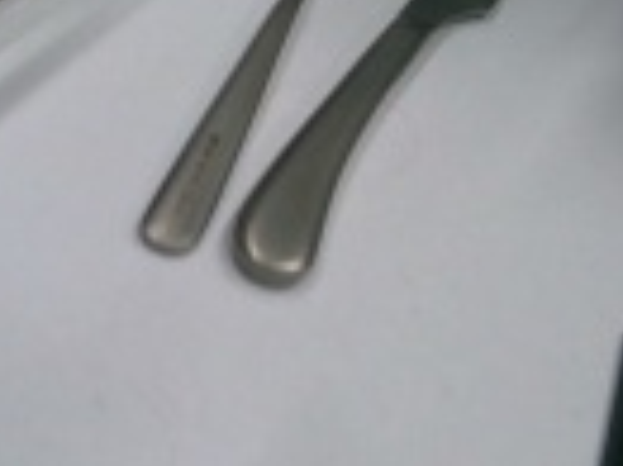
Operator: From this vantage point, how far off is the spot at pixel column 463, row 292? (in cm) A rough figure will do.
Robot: Approx. 24 centimetres.
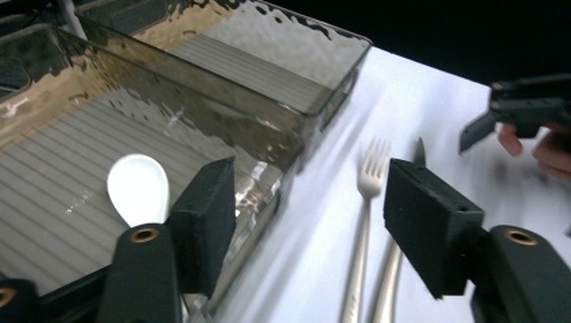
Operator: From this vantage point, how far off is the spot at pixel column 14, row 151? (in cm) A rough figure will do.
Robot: Approx. 25 centimetres.
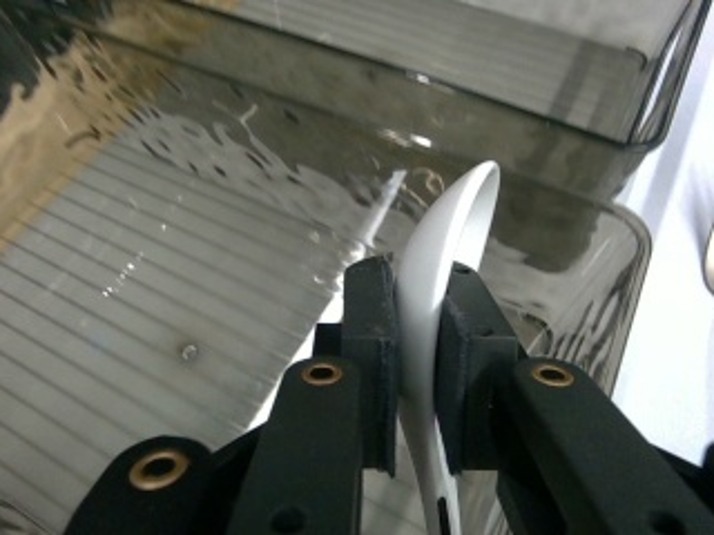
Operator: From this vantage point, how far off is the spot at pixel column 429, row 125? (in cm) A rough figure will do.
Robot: Approx. 16 centimetres.
